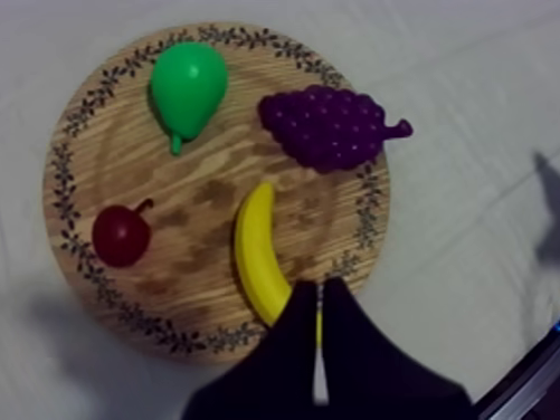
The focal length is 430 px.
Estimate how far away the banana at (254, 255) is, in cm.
35.7
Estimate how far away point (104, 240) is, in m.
0.322
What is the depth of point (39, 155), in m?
0.361
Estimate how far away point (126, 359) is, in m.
0.344
